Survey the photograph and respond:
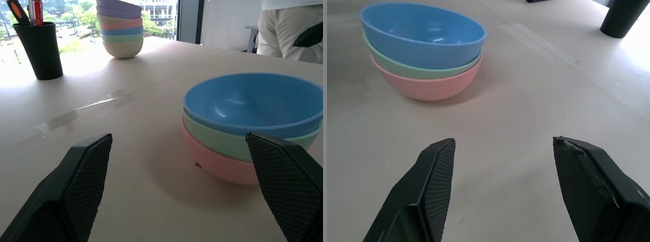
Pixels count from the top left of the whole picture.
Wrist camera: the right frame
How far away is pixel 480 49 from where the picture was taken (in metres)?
0.221

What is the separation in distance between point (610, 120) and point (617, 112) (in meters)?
0.025

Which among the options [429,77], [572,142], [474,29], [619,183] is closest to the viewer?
[619,183]

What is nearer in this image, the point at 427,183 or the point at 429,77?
the point at 427,183

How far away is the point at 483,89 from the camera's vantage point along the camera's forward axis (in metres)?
0.274

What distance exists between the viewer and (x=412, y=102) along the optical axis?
242 mm

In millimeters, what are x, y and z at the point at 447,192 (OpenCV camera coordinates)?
(-16, 30, 83)

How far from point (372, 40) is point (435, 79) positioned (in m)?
0.072

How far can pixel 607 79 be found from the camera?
0.336m

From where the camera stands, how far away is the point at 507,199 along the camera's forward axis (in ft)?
0.499

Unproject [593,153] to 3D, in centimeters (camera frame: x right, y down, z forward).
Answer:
(3.9, 1.2, 7.3)

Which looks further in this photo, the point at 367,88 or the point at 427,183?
the point at 367,88

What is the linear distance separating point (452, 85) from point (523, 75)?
0.139 metres

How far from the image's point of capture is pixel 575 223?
0.242ft

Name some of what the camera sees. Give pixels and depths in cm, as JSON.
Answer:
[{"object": "green bowl", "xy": [419, 73], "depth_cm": 19.4}, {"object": "pink bowl", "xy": [428, 85], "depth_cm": 20.5}]

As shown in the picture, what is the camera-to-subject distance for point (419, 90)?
21.1cm

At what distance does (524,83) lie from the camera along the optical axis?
297mm

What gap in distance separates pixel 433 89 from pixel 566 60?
0.263 m
